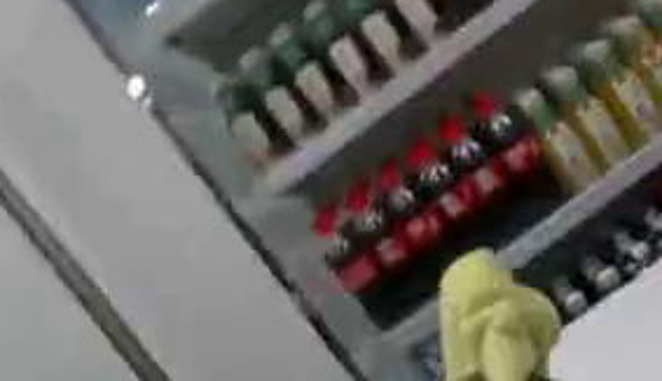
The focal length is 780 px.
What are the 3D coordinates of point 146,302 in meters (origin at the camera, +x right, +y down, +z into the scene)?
(-0.470, 0.294, 2.111)

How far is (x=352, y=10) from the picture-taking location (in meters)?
1.396

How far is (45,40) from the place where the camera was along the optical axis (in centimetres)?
207.9

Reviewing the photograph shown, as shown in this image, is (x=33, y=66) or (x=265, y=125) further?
(x=33, y=66)

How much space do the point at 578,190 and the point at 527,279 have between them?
0.264m

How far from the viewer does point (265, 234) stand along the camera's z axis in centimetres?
133.9

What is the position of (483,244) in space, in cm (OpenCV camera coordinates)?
(27.7, 9.7, 137.2)

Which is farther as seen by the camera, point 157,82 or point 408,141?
point 408,141

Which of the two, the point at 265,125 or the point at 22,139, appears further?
the point at 22,139

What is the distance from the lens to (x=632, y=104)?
1.284 m

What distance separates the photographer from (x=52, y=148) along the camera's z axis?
211.2 cm

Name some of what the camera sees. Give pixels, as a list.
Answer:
- T-shirt (499, 349)

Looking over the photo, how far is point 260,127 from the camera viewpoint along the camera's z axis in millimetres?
1424

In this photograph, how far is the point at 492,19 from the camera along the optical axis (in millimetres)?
1305

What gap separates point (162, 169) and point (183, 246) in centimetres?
20.4

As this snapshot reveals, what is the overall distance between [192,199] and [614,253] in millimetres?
1096

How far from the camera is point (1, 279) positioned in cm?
217.5

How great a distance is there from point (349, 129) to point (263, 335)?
84.3 cm
